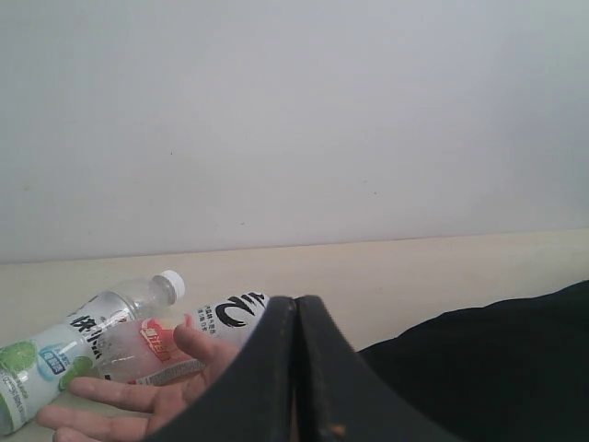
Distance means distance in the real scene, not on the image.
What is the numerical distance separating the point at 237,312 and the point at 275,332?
13.60 inches

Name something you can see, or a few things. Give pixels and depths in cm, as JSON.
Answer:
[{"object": "green-and-blue bottle", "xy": [41, 364], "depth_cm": 40.2}]

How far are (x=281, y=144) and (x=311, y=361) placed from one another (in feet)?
1.815

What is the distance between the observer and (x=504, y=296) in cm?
52.0

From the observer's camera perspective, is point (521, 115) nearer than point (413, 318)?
No

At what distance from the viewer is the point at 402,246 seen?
0.653 metres

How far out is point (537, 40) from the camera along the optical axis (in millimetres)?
574

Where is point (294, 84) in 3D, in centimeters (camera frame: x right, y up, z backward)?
(0.1, 15.9, -59.4)

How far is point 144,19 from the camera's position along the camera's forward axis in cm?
56.3

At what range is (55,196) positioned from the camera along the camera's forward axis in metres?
0.658

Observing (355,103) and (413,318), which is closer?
(413,318)

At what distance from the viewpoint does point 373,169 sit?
64.2cm

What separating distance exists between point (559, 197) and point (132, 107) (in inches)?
24.01

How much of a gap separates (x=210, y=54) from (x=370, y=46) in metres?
0.203

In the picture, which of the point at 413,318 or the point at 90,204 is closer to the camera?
the point at 413,318

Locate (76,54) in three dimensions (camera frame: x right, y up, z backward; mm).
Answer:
(-274, 191, -579)

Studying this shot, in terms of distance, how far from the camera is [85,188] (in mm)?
653

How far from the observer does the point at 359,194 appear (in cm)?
65.7
